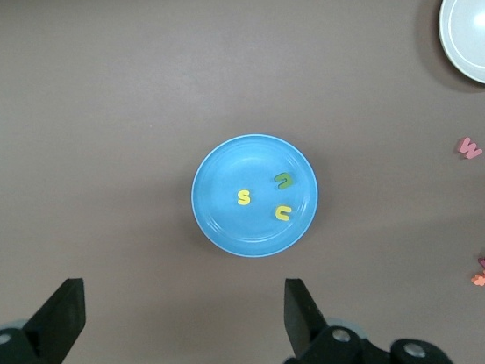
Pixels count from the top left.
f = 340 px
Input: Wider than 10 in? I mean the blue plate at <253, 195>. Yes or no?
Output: No
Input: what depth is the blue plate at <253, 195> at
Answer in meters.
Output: The range from the camera to the blue plate at <253, 195> is 0.548 m.
